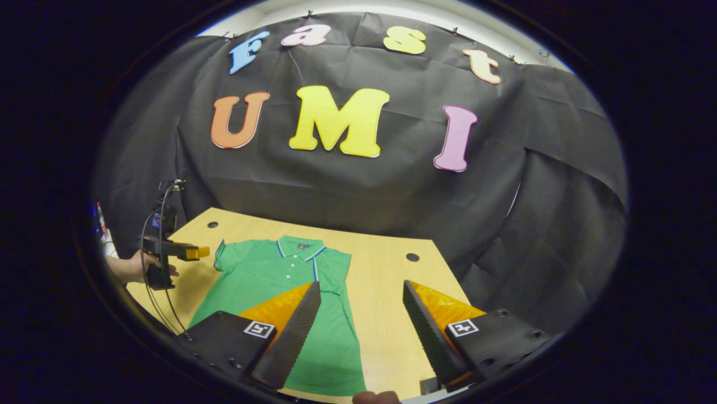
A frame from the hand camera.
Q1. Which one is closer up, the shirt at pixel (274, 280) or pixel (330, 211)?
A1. I'd say the shirt at pixel (274, 280).

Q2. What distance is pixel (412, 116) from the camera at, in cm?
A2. It's about 58 centimeters away.

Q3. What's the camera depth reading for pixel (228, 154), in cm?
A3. Depth: 62 centimeters.

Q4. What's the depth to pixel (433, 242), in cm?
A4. Maybe 80 centimeters.

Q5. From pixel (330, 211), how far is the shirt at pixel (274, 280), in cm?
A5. 39 centimeters

